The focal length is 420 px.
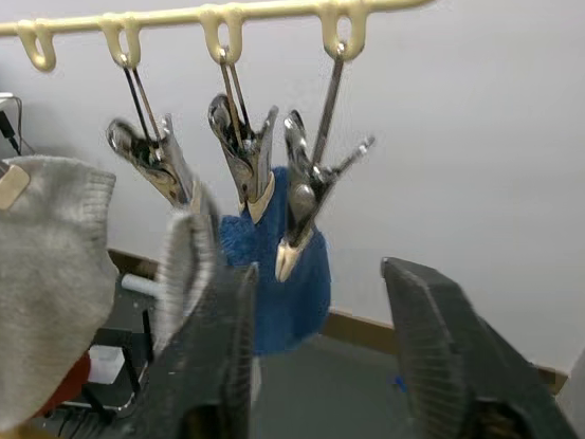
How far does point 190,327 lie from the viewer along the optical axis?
0.07m

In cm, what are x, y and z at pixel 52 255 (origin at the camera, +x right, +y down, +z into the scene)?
(-15.1, 2.3, 25.6)

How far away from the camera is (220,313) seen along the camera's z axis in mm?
75

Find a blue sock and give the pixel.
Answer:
[291, 278]

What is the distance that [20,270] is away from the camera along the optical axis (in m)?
0.25

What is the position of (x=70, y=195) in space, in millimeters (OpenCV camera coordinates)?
(-140, -15, 257)

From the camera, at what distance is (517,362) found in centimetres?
7.4

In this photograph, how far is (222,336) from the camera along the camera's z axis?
2.74 inches

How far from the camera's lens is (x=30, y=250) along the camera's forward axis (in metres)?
0.25

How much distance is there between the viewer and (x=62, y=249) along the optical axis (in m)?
0.26

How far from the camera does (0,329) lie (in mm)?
259
